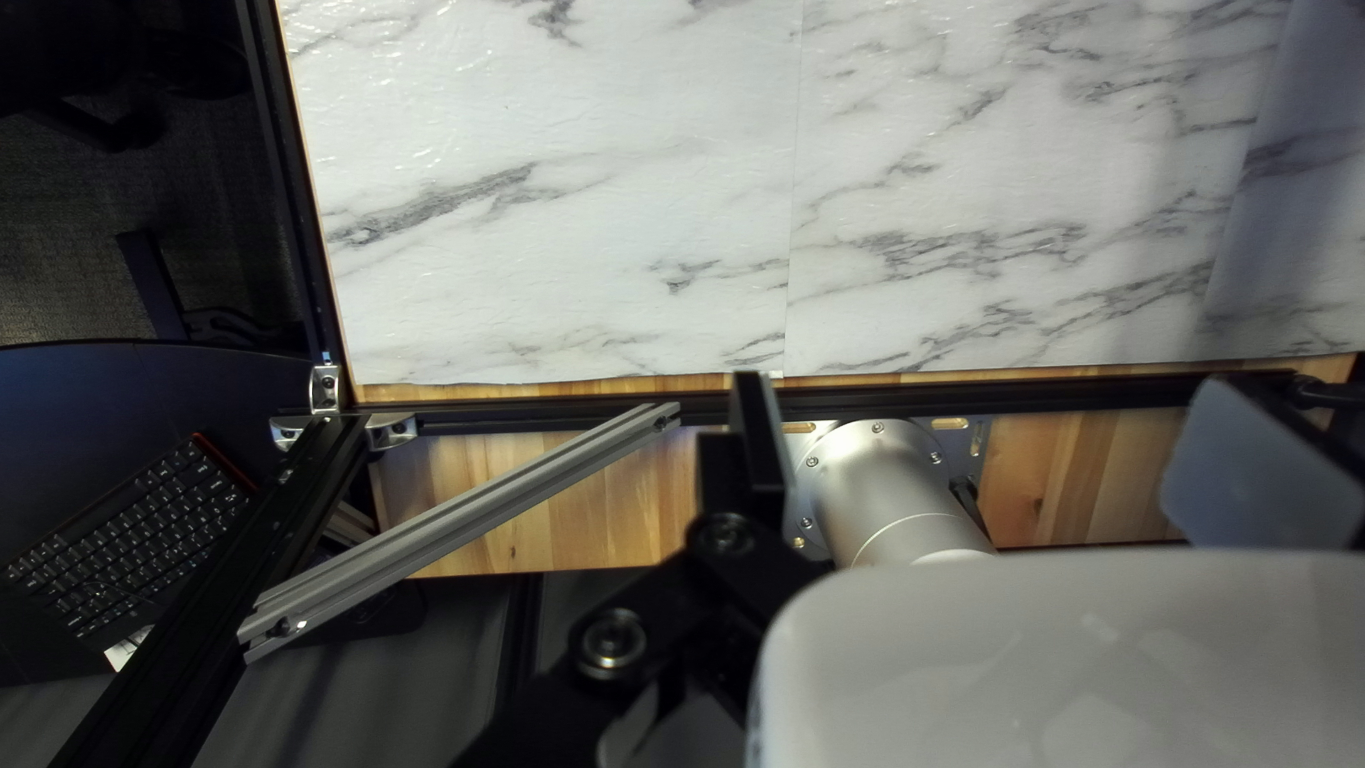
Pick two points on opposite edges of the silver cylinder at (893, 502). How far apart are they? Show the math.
Physical size: about 9.0 cm
Edge pixels: (825, 539), (941, 476)
Size in the image = sqrt((941 - 825)^2 + (539 - 476)^2) = 132 px
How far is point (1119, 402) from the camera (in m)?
0.571
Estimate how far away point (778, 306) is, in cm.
52.9
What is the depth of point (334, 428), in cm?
50.4
